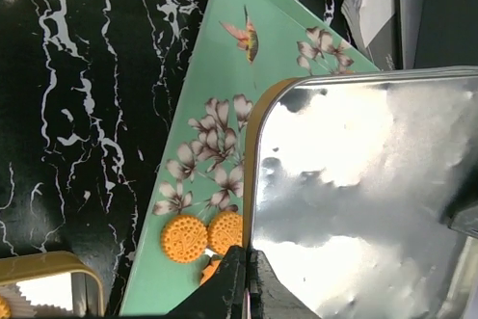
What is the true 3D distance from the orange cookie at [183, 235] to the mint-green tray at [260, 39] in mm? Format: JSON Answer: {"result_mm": 228}
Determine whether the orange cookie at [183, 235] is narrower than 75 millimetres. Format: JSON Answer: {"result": true}
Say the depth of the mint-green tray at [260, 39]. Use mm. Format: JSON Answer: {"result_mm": 411}
